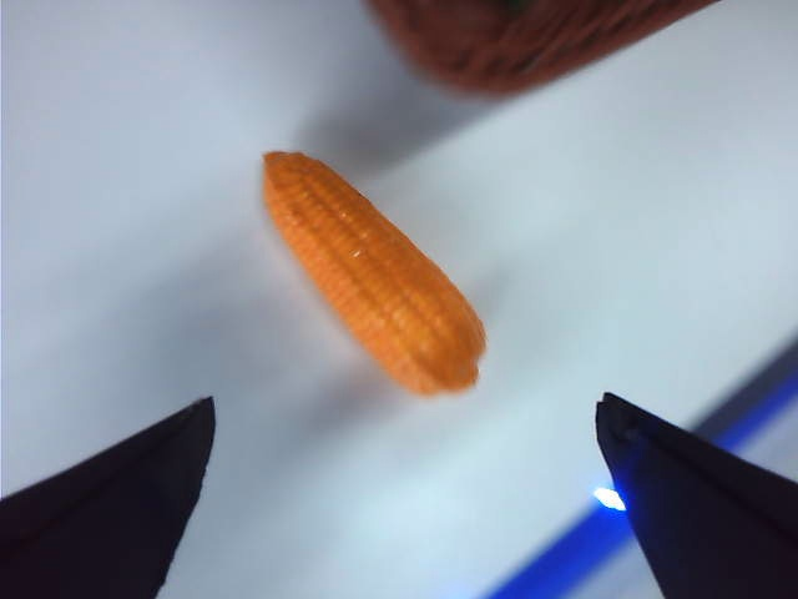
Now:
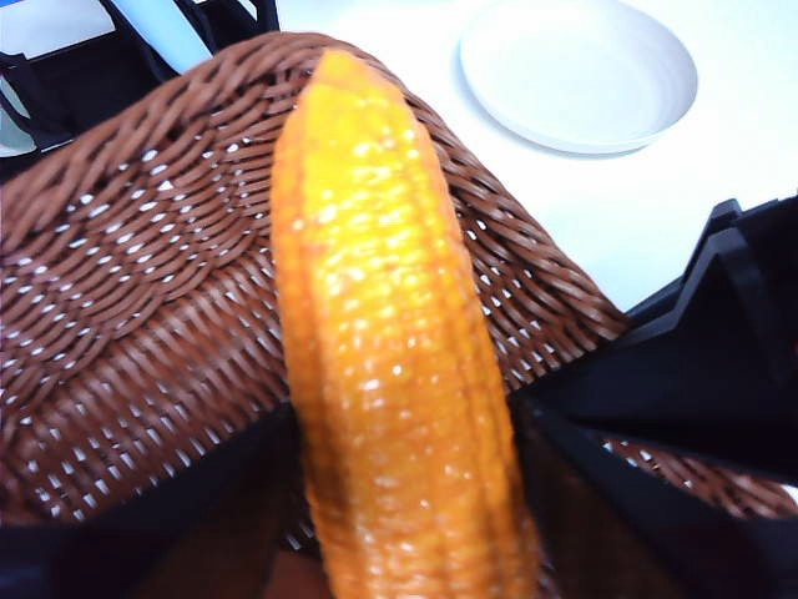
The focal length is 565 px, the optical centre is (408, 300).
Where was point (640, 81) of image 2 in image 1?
out of view
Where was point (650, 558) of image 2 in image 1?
on the gripper
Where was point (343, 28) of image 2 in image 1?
out of view
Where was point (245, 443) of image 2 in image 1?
on the gripper
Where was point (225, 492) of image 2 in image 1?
on the gripper
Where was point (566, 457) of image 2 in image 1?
on the gripper
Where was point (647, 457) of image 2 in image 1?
on the gripper
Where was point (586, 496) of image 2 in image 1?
on the gripper
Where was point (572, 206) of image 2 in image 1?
out of view
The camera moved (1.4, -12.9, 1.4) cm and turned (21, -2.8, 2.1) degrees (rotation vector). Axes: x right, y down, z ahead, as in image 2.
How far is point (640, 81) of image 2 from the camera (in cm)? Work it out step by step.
Same point in image 1: out of view, so can't triangulate
Depth ≈ 50.3 cm
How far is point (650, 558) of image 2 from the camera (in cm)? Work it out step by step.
Same point in image 1: it moves with the camera, so can't triangulate
Depth ≈ 10.1 cm
